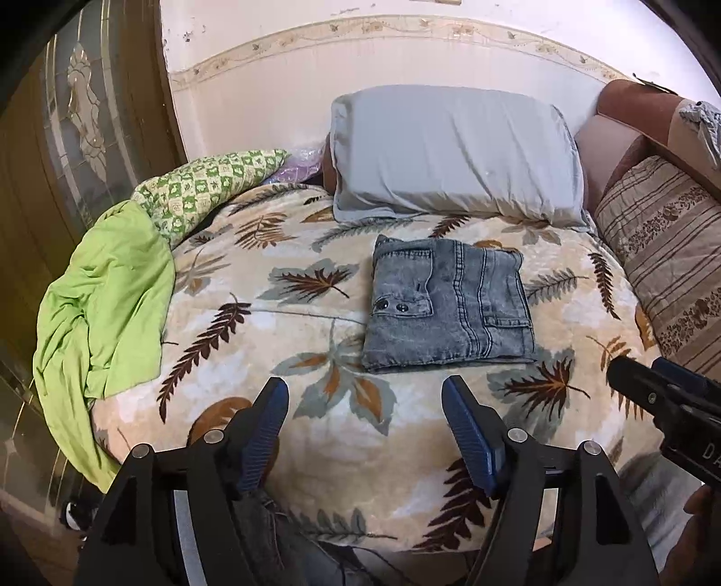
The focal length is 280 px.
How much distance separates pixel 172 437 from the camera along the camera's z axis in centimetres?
26.9

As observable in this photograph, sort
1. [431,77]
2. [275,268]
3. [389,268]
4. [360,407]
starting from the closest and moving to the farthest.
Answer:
[360,407]
[389,268]
[275,268]
[431,77]

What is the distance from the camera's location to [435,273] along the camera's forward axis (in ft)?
1.233

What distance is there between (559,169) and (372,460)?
745mm

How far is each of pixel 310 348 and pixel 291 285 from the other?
0.145 metres

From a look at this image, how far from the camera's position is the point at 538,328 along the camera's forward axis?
367 mm

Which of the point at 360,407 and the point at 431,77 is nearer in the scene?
the point at 360,407

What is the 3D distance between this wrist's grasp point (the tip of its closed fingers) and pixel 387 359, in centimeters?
17.5

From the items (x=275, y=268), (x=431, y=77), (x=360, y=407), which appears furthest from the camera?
(x=431, y=77)

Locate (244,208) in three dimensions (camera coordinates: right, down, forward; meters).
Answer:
(-0.319, -0.262, 0.667)

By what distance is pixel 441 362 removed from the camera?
298mm

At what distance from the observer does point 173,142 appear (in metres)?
0.793

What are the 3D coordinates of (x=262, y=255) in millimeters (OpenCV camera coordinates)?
(-204, -105, 534)

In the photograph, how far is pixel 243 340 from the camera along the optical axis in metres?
0.376

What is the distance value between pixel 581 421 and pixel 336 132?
77.9 cm

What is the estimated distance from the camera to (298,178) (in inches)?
29.72

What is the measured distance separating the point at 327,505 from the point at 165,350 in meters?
0.338

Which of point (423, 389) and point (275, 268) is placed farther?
point (275, 268)

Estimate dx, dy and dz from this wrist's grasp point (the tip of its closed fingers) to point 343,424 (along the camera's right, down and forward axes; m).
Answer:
(-0.022, 0.093, 0.155)

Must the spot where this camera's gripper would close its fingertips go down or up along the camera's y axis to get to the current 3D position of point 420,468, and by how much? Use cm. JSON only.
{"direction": "down", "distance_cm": 13.0}

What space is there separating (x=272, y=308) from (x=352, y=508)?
1.007ft

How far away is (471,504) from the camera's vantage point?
0.216m

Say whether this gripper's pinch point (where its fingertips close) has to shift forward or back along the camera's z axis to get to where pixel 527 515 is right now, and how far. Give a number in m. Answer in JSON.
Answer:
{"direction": "back", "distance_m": 0.087}

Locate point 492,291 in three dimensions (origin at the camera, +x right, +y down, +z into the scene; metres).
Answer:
(0.181, -0.022, 0.364)

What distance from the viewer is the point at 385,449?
26.5 centimetres

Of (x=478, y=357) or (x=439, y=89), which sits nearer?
(x=478, y=357)

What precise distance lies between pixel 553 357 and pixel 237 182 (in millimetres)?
806
